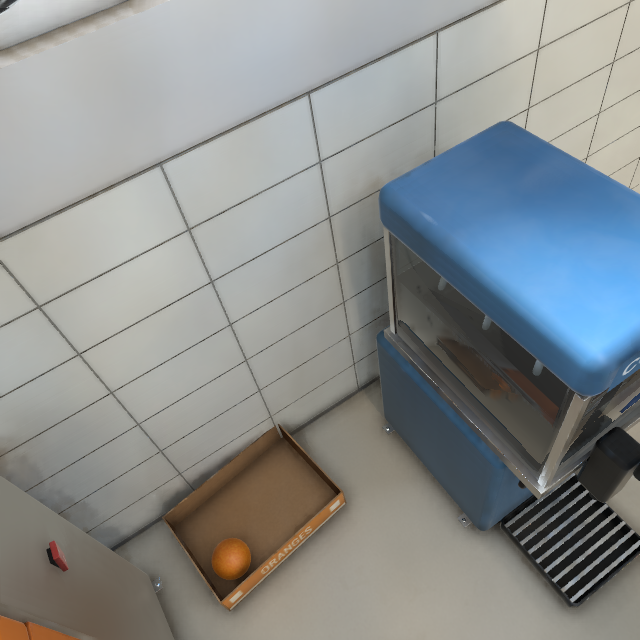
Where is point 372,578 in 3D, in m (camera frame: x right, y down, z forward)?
(0.093, 0.456, 0.988)

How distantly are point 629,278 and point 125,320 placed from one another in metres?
0.598

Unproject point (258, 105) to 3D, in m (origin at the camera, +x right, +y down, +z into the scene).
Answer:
(-0.072, -0.253, 0.660)

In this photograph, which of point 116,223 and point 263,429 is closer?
point 116,223

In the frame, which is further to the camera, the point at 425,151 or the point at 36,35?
the point at 425,151

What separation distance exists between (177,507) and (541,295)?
31.59 inches

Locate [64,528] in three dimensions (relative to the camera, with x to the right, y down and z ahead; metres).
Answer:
(-0.351, 0.287, 0.770)

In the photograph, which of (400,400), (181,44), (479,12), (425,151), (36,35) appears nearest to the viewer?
(36,35)

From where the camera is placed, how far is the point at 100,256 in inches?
26.23

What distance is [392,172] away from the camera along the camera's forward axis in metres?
0.851

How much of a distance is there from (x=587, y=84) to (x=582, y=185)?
1.539ft

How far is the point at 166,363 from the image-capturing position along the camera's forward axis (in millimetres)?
844

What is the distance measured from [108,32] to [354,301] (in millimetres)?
599

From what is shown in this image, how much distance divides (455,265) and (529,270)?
3.08 inches

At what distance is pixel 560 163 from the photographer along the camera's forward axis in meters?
0.660

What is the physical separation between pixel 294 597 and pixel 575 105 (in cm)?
100.7

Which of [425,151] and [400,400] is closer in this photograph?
[425,151]

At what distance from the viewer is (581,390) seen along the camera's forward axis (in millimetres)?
532

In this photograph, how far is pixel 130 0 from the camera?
550mm

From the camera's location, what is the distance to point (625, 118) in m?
1.124

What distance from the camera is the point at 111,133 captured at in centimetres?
58.7

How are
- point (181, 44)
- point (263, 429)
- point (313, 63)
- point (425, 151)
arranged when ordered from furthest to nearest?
point (263, 429), point (425, 151), point (313, 63), point (181, 44)

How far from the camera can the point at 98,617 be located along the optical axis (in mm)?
708
